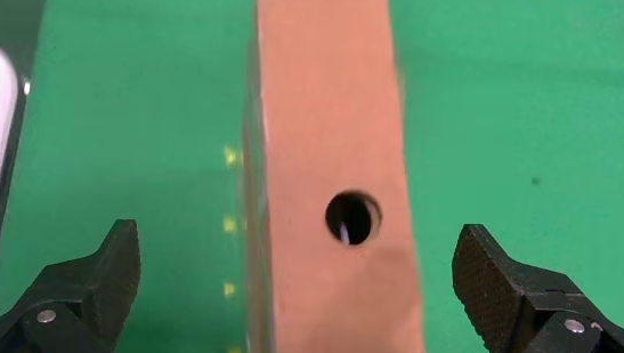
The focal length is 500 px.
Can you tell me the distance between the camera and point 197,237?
15.63 inches

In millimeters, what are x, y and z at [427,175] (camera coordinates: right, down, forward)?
(99, 0, 447)

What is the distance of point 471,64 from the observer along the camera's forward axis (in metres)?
0.48

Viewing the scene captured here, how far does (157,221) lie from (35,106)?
0.15 metres

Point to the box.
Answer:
(337, 215)

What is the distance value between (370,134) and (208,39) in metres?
0.29

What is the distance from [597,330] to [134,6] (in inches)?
17.58

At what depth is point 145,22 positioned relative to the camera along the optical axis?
0.44 metres

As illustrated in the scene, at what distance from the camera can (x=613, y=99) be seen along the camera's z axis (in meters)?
0.48

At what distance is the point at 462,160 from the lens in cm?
45.4

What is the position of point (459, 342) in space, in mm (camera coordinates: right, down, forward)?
(119, 135, 409)

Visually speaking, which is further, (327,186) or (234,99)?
(234,99)

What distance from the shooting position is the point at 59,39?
431mm

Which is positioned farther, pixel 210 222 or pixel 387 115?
pixel 210 222

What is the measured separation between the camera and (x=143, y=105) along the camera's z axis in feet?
1.38

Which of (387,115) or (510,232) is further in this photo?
(510,232)

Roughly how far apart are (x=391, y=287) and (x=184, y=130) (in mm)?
286

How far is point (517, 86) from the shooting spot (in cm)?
47.8
